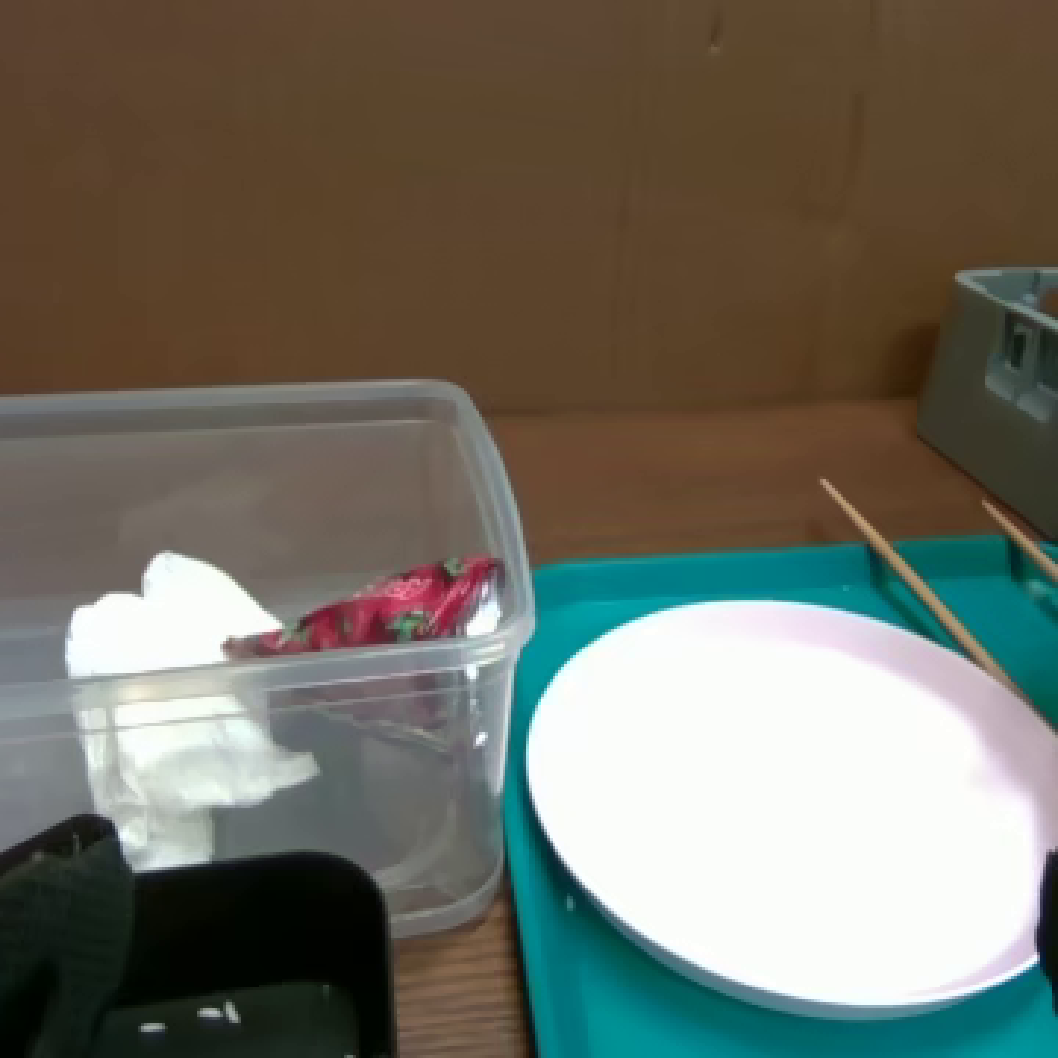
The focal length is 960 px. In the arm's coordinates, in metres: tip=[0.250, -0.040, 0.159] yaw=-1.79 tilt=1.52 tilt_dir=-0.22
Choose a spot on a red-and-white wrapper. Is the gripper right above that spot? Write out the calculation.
Red-and-white wrapper: pixel (386, 609)
Spot straight below the gripper: below the image
Offset right in the image: about -0.055 m
Offset up in the image: about 0.162 m
Image right, in the arm's axes = (cos(yaw), sin(yaw)) = (cos(-1.79), sin(-1.79)) = (-0.217, -0.976)
Image up, in the arm's axes = (-sin(yaw), cos(yaw)) = (0.976, -0.217)
Move = offset right * image right + offset up * image up = -0.055 * (-0.217, -0.976) + 0.162 * (0.976, -0.217) = (0.170, 0.019) m
Goal = tip + move = (0.250, -0.040) + (0.170, 0.019) = (0.420, -0.021) m
Length of the move = sqrt(0.170^2 + 0.019^2) = 0.171 m
Lined up (within 0.02 m)? 0.171 >= 0.02, so no
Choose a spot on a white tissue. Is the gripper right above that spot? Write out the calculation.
White tissue: pixel (177, 706)
Spot straight below the gripper: below the image
Offset right in the image: about -0.093 m
Offset up in the image: about 0.108 m
Image right, in the arm's axes = (cos(yaw), sin(yaw)) = (cos(-1.79), sin(-1.79)) = (-0.217, -0.976)
Image up, in the arm's axes = (-sin(yaw), cos(yaw)) = (0.976, -0.217)
Move = offset right * image right + offset up * image up = -0.093 * (-0.217, -0.976) + 0.108 * (0.976, -0.217) = (0.126, 0.067) m
Goal = tip + move = (0.250, -0.040) + (0.126, 0.067) = (0.376, 0.027) m
Length of the move = sqrt(0.126^2 + 0.067^2) = 0.143 m
Lined up (within 0.02 m)? 0.143 >= 0.02, so no
